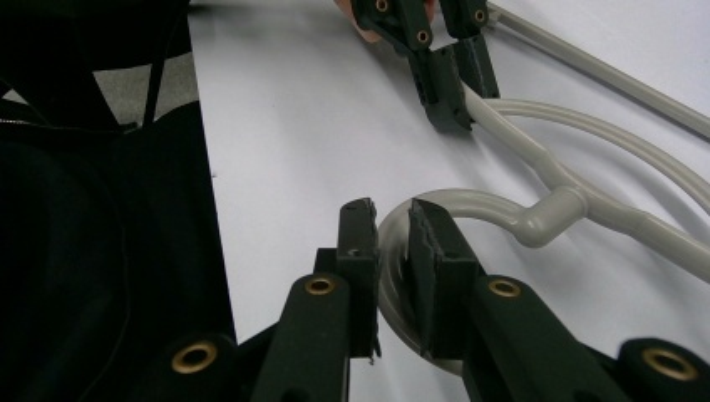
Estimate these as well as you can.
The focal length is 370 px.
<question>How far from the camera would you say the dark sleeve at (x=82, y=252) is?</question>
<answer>21.8 cm.</answer>
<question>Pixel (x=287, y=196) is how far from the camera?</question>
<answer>19.1 cm.</answer>
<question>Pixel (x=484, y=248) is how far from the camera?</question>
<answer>16.0 cm.</answer>
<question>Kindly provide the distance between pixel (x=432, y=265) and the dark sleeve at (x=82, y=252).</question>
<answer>23.3 cm.</answer>
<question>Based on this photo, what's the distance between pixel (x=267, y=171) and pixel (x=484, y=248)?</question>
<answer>12.0 cm.</answer>
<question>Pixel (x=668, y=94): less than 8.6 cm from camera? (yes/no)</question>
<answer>No.</answer>
